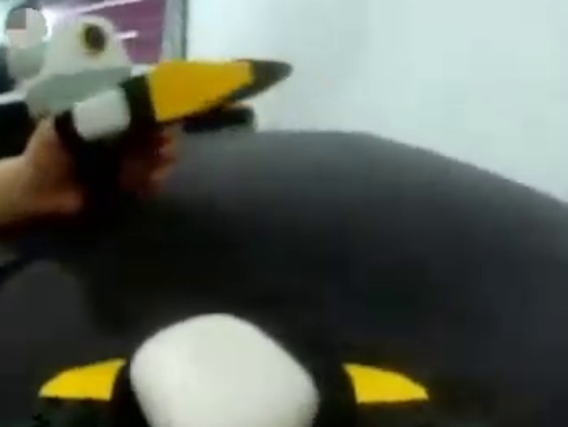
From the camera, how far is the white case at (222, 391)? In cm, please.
8.2 centimeters

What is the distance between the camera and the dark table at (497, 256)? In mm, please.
230 millimeters

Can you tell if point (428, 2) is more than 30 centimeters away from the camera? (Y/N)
Y

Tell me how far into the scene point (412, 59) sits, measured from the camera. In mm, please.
647 millimeters

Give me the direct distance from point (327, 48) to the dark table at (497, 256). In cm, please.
82.1 centimeters

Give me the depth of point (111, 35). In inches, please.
8.1 inches

